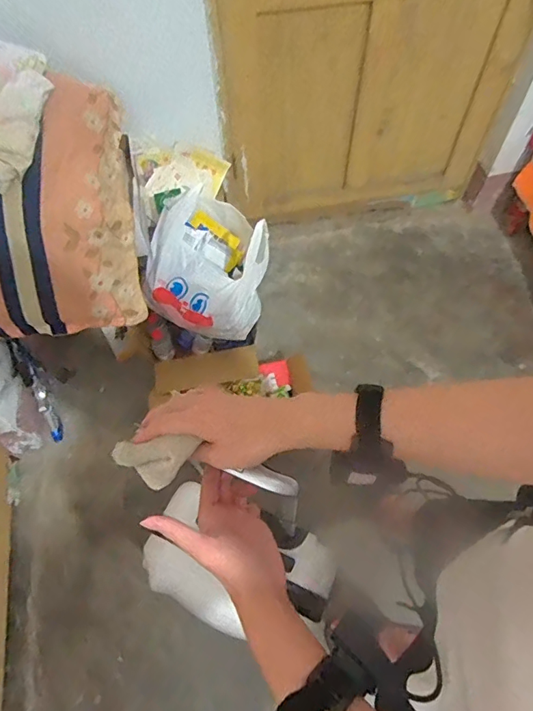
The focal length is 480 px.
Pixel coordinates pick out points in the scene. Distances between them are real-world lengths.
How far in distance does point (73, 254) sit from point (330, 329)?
3.070 ft

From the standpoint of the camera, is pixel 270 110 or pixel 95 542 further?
pixel 270 110

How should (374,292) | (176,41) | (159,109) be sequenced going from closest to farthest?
(176,41) < (159,109) < (374,292)

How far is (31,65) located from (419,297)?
4.616ft

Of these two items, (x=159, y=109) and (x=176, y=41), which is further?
(x=159, y=109)

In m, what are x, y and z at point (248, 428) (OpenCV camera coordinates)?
(-0.017, 0.067, 0.438)

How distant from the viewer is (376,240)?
202.5 centimetres

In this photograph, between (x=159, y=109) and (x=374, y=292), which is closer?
(x=159, y=109)

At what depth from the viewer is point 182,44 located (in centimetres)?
133.3

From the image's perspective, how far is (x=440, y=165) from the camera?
1885mm

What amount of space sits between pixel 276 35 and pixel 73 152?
27.45 inches

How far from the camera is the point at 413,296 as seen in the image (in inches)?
72.50

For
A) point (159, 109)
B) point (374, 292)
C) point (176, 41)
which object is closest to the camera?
point (176, 41)

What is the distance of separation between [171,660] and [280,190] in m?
1.605

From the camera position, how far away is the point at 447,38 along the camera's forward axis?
1.467 m

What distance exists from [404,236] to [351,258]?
0.269 m

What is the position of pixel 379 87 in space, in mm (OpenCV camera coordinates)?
(379, -899, 1599)

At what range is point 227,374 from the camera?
166.5 centimetres

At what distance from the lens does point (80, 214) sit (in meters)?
1.117

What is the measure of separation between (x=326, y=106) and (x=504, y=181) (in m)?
0.763

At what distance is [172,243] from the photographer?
52.46 inches

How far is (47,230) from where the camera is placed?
1125 millimetres

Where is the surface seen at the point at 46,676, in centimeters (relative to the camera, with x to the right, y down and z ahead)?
(-58.9, 86.0, 127.9)
